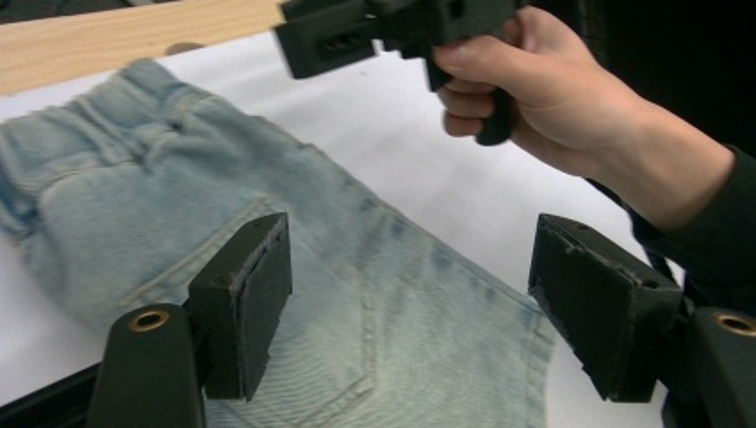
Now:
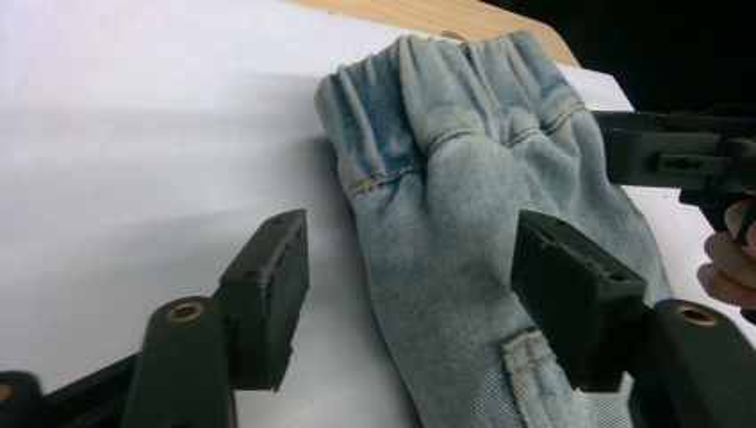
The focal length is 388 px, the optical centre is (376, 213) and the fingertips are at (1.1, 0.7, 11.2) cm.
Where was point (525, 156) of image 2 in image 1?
[166, 155]
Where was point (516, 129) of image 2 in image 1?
[143, 142]
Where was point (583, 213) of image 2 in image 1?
[250, 167]
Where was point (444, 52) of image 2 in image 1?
[49, 117]
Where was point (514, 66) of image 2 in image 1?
[130, 94]
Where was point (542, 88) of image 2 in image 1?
[160, 99]
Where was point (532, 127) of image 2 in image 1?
[157, 134]
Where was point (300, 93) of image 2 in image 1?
out of view
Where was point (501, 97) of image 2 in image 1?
[125, 122]
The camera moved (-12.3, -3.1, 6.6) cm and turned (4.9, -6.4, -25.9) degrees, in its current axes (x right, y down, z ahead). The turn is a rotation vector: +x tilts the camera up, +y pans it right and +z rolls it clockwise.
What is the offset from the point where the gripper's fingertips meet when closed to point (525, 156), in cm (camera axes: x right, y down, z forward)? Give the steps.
Same point in image 1: (166, 155)
Lens distortion: small
Without the rotation = (166, 155) rotated by (-4.9, 6.4, 25.9) degrees = (256, 119)
Disparity in x = 256 - 525 = -269 px
Pixels from centre = 256 - 376 = -120 px
Depth = (focal length * move right - pixels from centre * move ahead) / disparity = (388 * (-12.3) - (-120) * 6.6) / (-269) = (-4772.4 - (-792)) / (-269) = -3980.4 / (-269) = 14.8 cm
Right of the camera = (x - centre x) * depth / focal length = (525 - 376) * 14.8 / 388 = 5.7 cm
Down from the camera = (y - centre y) * depth / focal length = (156 - 213) * 14.8 / 388 = -2.2 cm
Offset = (right, down, depth) - fingertips = (5.7, -2.2, 14.8) - (1.1, 0.7, 11.2) = (4.6, -2.9, 3.6) cm
Would the fingertips close on that exact spot? no
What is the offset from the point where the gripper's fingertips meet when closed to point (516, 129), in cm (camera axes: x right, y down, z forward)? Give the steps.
Same point in image 1: (143, 142)
Lens distortion: small
Without the rotation = (143, 142) rotated by (-4.9, 6.4, 25.9) degrees = (244, 99)
Disparity in x = 244 - 516 = -272 px
Pixels from centre = 244 - 376 = -132 px
Depth = (focal length * move right - pixels from centre * move ahead) / disparity = (388 * (-12.3) - (-132) * 6.6) / (-272) = (-4772.4 - (-871.2)) / (-272) = -3901.2 / (-272) = 14.3 cm
Right of the camera = (x - centre x) * depth / focal length = (516 - 376) * 14.3 / 388 = 5.2 cm
Down from the camera = (y - centre y) * depth / focal length = (129 - 213) * 14.3 / 388 = -3.1 cm
Offset = (right, down, depth) - fingertips = (5.2, -3.1, 14.3) - (1.1, 0.7, 11.2) = (4.1, -3.8, 3.1) cm
Would the fingertips close on that exact spot? no
